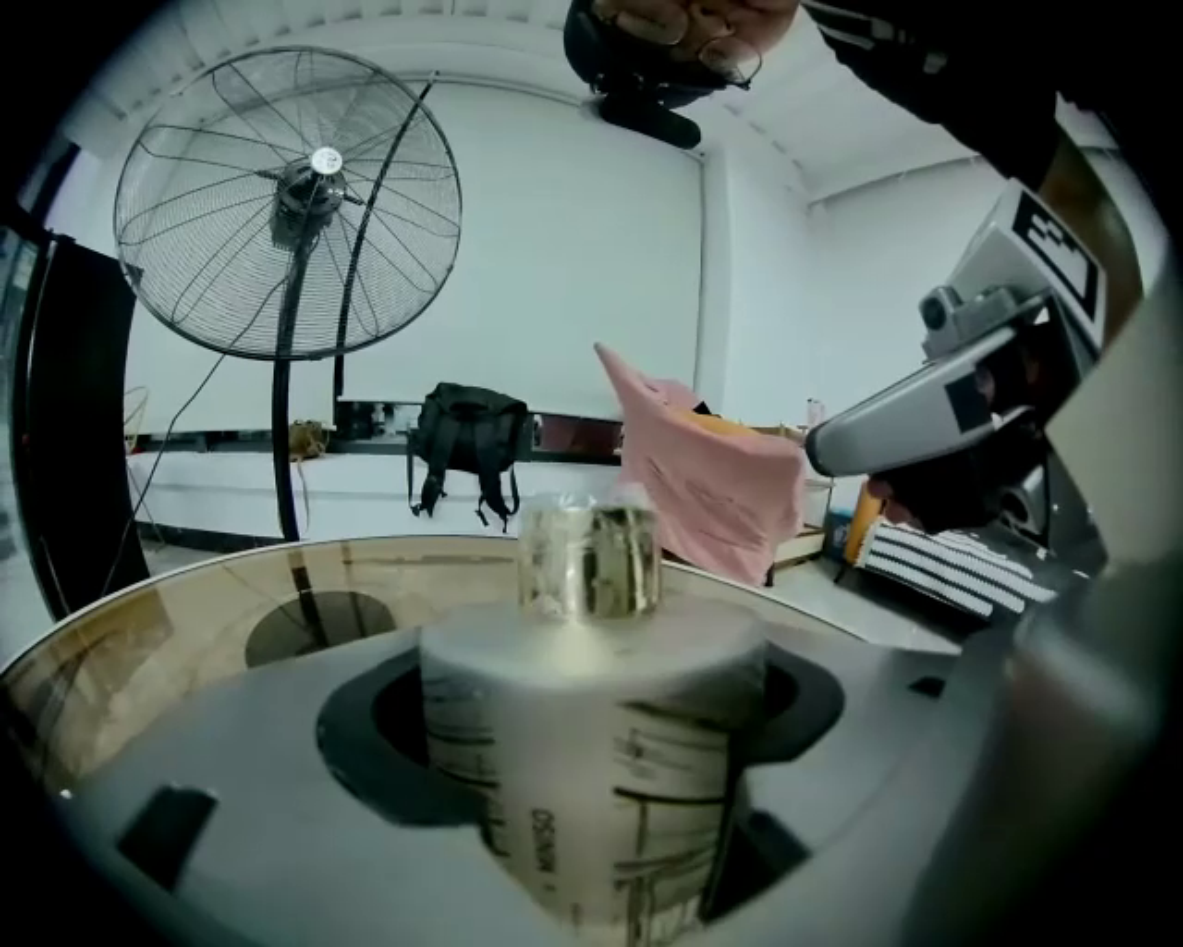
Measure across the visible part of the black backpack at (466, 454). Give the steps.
Real span ≈ 40.4 cm
Edges: (406, 443), (514, 463)
Span in the image = sqrt((514 - 406)^2 + (463 - 443)^2) = 110 px
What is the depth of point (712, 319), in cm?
136.9
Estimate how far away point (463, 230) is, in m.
0.94
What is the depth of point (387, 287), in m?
0.45
